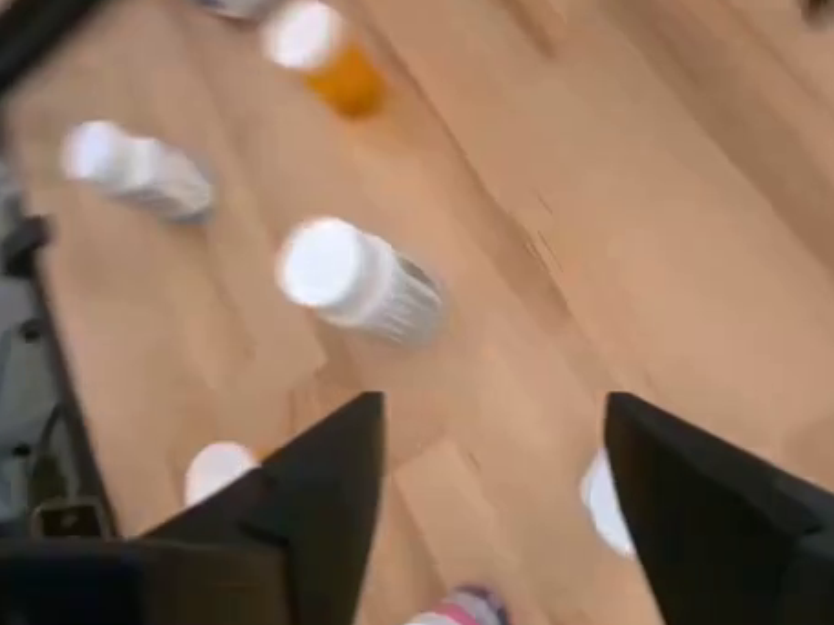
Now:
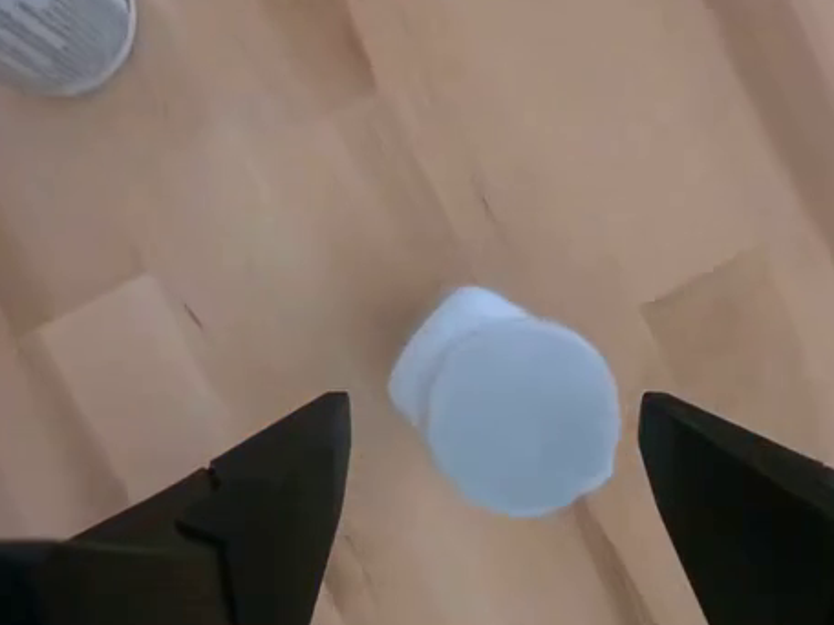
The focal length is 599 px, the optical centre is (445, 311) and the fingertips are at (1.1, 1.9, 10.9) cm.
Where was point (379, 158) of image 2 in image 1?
[580, 360]
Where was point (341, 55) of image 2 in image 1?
[548, 299]
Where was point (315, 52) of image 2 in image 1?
[537, 304]
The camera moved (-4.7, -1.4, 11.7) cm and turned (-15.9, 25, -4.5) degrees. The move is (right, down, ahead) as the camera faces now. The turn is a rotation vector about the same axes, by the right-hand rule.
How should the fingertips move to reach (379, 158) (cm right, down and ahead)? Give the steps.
Match in image 1: (580, 360)
Lens distortion: small
Corrected for the turn = (580, 360) rotated by (15.9, -25, 4.5) degrees = (315, 190)
Shift in x = 315 - 379 = -64 px
Pixels from centre = 315 - 445 = -130 px
Depth = (focal length · move right - pixels from centre · move ahead) / shift = (599 · (-4.7) - (-130) · 11.7) / (-64) = (-2815.3 - (-1521)) / (-64) = -1294.3 / (-64) = 20.2 cm
Right of the camera = (x - centre x) · depth / focal length = (379 - 445) · 20.2 / 599 = -2.2 cm
Down from the camera = (y - centre y) · depth / focal length = (158 - 311) · 20.2 / 599 = -5.2 cm
Offset = (right, down, depth) - fingertips = (-2.2, -5.2, 20.2) - (1.1, 1.9, 10.9) = (-3.3, -7.1, 9.3) cm
Is that point where the fingertips would close? no
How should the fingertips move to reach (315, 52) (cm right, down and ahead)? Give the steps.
Match in image 1: (537, 304)
Lens distortion: small
Corrected for the turn = (537, 304) rotated by (15.9, -25, 4.5) degrees = (274, 124)
Shift in y = 124 - 52 = 72 px
Pixels from centre = 124 - 311 = -187 px
Depth = (focal length · move down - pixels from centre · move ahead) / shift = (599 · (-1.4) - (-187) · 11.7) / 72 = (-838.6 - (-2187.9)) / 72 = 1349.3 / 72 = 18.7 cm
Right of the camera = (x - centre x) · depth / focal length = (315 - 445) · 18.7 / 599 = -4.1 cm
Down from the camera = (y - centre y) · depth / focal length = (52 - 311) · 18.7 / 599 = -8.1 cm
Offset = (right, down, depth) - fingertips = (-4.1, -8.1, 18.7) - (1.1, 1.9, 10.9) = (-5.2, -10.0, 7.8) cm
Is that point where the fingertips would close? no
